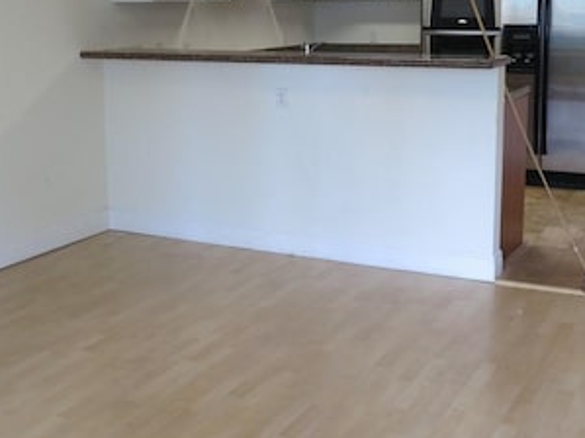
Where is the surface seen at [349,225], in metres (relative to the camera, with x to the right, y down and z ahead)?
(0.31, 0.03, 4.85)

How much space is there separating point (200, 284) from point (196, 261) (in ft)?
1.37

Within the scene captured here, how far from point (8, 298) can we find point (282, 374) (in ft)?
5.30

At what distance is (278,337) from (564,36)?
3910mm

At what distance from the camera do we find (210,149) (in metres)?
5.18

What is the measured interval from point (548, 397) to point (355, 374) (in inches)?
27.9

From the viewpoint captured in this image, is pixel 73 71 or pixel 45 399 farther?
pixel 73 71

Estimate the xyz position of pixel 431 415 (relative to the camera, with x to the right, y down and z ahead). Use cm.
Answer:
(48, 67, 312)

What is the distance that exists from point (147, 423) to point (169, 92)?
266 cm

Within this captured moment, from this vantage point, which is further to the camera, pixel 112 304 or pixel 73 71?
pixel 73 71

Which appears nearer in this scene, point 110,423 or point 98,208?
point 110,423

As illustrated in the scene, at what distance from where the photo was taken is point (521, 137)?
198 inches

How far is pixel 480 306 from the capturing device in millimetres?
4195

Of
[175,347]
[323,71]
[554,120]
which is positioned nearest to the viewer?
[175,347]

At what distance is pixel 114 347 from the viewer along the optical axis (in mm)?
3700

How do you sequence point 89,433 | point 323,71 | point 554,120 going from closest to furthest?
point 89,433 < point 323,71 < point 554,120

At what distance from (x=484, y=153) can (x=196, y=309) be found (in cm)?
162

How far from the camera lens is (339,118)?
4.76 m

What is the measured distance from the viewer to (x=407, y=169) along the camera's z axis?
4.62 metres

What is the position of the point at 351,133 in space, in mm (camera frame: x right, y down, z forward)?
(317, -465, 4746)

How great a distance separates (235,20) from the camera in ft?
22.8

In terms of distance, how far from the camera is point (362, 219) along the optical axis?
15.8 ft

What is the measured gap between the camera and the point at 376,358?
360cm
